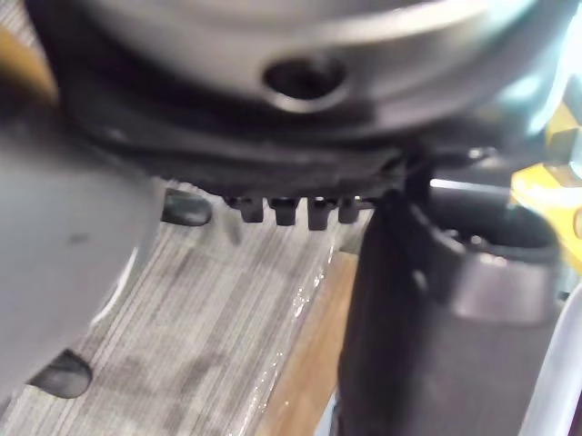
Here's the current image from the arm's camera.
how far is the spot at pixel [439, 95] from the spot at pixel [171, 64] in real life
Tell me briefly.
approx 4.3 centimeters
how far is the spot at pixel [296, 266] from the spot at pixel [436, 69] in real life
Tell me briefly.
approx 67.8 centimeters
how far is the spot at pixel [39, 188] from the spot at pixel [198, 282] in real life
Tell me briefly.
approx 58.6 centimeters
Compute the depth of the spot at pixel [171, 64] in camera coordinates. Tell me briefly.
Looks like 4.3 centimeters.
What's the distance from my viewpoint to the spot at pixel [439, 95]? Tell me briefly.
4.4 centimeters or so.
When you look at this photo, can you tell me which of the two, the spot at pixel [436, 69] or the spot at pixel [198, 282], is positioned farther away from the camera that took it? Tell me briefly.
Probably the spot at pixel [198, 282].
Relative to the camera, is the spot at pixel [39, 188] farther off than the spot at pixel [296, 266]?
No
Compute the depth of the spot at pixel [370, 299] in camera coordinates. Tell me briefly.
Close to 6.1 centimeters.
